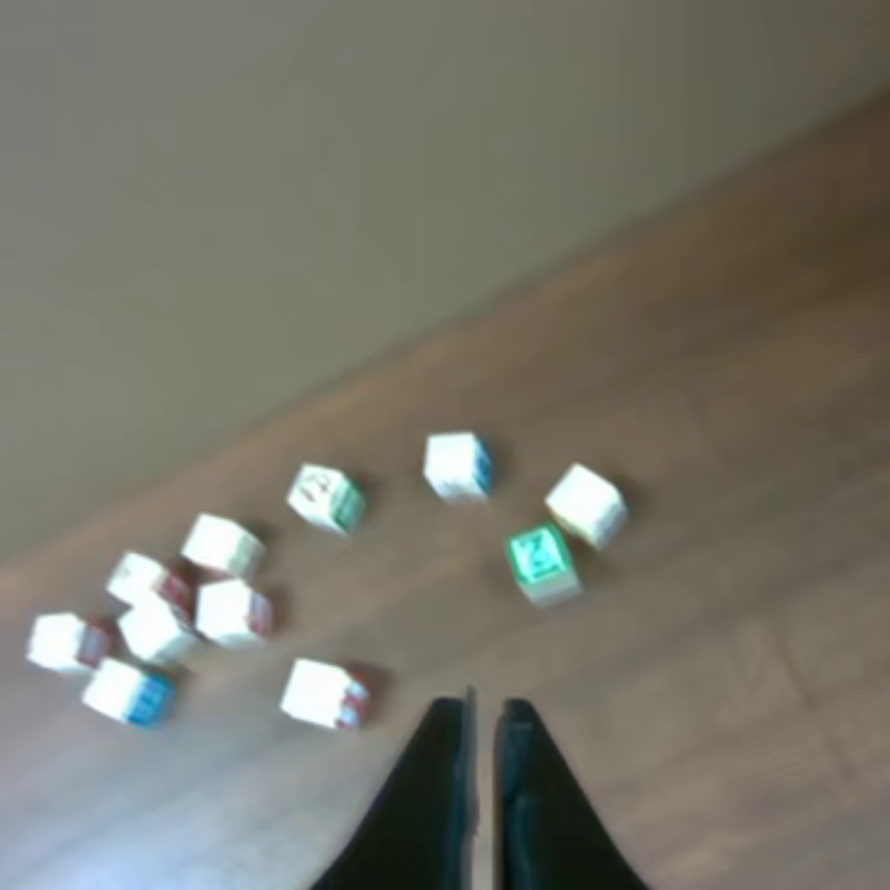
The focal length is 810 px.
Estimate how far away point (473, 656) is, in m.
0.465
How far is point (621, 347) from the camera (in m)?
0.543
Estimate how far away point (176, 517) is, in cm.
58.0
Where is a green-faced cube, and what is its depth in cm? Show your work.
Location: (537, 552)
Edges: (530, 529), (555, 602)
Size in pixels = √((555 - 530)² + (602 - 529)²) = 77 px
Real size ≈ 4.7 cm
Distance from the camera = focal length · real size / size in pixels = 810 · 4.7 / 77 = 49.4 cm
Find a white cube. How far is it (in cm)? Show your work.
Location: (582, 503)
Edges: (559, 484), (616, 527)
Size in pixels = √((616 - 559)² + (527 - 484)²) = 71 px
Real size ≈ 4.3 cm
Distance from the camera = focal length · real size / size in pixels = 810 · 4.3 / 71 = 49.1 cm
